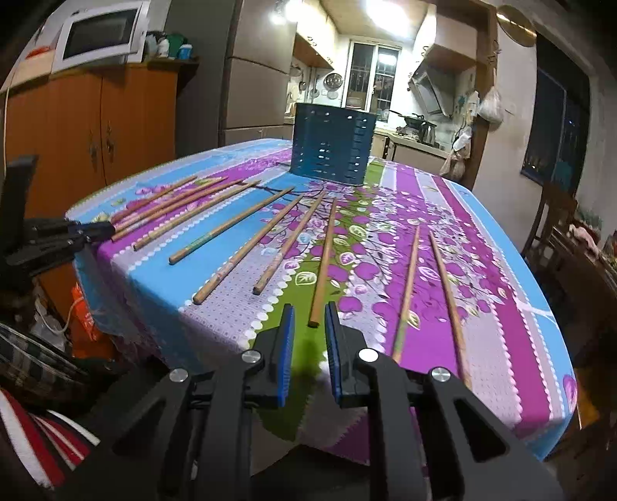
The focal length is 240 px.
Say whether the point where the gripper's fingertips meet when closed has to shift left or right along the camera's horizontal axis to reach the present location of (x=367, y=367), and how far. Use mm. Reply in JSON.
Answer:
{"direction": "right", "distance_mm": 19}

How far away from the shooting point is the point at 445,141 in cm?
189.5

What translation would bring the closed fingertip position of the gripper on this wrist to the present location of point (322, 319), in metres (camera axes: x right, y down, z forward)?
(0.007, 0.009, 0.032)

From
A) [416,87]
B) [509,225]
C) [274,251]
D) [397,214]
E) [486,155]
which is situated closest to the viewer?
[274,251]

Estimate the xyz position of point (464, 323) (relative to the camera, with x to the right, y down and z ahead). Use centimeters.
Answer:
(13.3, 5.9, 16.7)

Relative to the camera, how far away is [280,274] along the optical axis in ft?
0.644

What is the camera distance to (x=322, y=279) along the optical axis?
191 mm

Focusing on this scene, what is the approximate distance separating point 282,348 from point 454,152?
1759mm

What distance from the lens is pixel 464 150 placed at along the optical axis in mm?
1238

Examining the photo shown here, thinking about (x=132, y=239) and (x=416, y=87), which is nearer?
(x=132, y=239)

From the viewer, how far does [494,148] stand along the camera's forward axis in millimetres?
1086

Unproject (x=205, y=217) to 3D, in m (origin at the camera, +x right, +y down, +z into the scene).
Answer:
(-0.126, -0.045, 0.264)

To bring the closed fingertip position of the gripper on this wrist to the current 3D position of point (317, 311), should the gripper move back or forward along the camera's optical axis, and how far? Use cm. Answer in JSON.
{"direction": "forward", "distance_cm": 3.6}

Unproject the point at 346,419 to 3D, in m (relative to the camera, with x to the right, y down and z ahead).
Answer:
(0.023, 0.103, 0.121)

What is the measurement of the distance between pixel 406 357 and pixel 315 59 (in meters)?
3.339

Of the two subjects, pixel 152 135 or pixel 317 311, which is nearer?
pixel 317 311

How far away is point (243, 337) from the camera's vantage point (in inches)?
5.48

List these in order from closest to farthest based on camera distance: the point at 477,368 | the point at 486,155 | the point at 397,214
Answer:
the point at 477,368 → the point at 397,214 → the point at 486,155

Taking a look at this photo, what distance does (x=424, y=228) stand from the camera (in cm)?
31.3

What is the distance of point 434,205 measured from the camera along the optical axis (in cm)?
41.1

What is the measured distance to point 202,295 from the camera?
160 millimetres

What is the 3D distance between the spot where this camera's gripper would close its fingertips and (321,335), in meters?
0.027

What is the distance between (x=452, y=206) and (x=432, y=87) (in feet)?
7.105

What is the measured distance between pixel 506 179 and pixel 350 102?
108.23 inches

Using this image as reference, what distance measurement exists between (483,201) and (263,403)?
178.9 cm

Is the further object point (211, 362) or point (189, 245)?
point (189, 245)

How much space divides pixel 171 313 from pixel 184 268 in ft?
0.159
